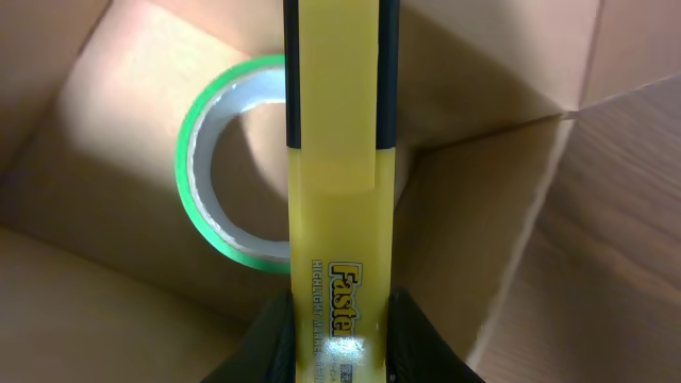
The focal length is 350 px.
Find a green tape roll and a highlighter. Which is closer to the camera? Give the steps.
Green tape roll: pixel (249, 85), depth ~ 14.5 cm
Highlighter: pixel (342, 31), depth ~ 6.7 cm
Depths: 6.7 < 14.5
Closer: highlighter
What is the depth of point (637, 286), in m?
0.247
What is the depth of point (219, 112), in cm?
14.9
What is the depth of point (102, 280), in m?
0.163
